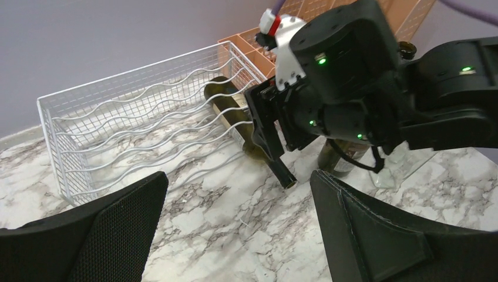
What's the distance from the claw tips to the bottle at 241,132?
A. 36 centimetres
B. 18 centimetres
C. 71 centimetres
A
